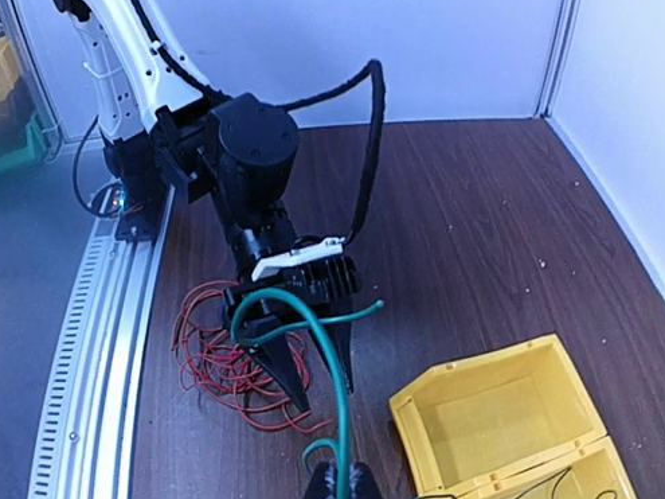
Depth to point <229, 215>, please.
Depth: 366mm.
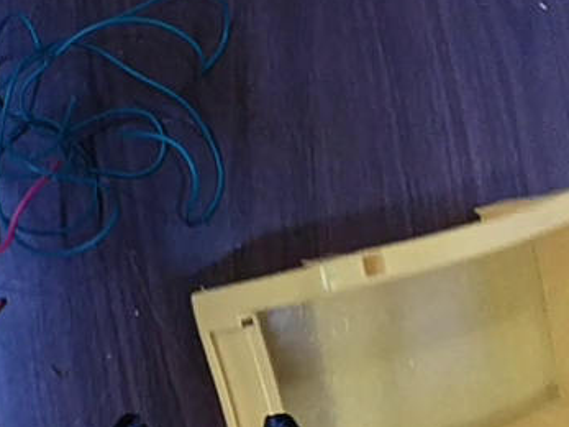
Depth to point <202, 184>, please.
Depth: 240mm.
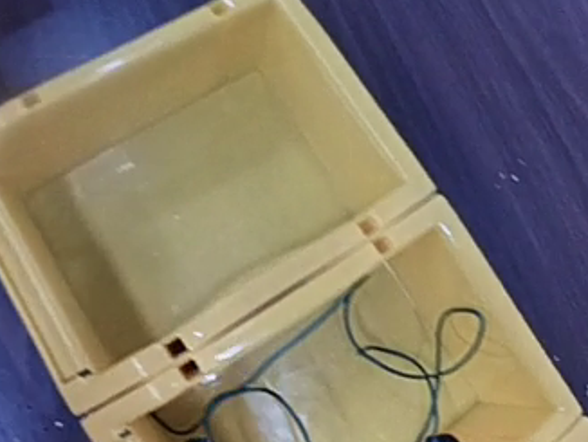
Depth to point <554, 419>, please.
Depth: 238mm.
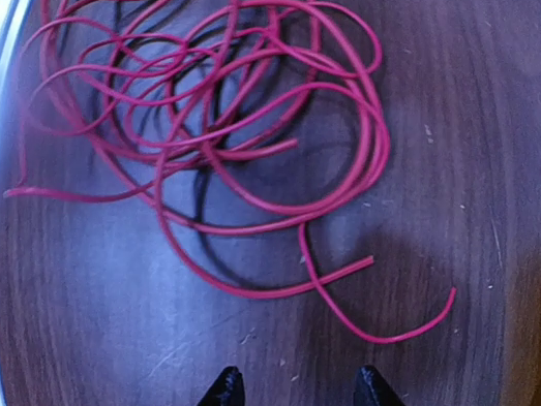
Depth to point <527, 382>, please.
Depth: 115mm.
